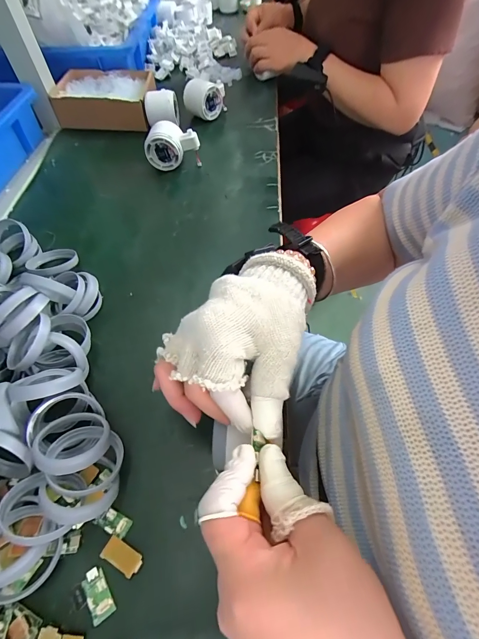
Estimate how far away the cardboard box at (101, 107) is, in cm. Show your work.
Opposite edges: (49, 98), (143, 101)
Actual span ≈ 17.8 cm
Span in pixels = sqrt((143 - 49)^2 + (101 - 98)^2) = 94 px
Focal length ≈ 320 px
Distance = focal length * actual span / span in pixels = 320 * 17.8 / 94 = 60.6 cm
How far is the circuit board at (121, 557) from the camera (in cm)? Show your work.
Opposite edges: (105, 544), (139, 570)
Actual span ≈ 3.3 cm
Span in pixels = sqrt((139 - 105)^2 + (570 - 544)^2) = 43 px
Distance = focal length * actual span / span in pixels = 320 * 3.3 / 43 = 24.6 cm
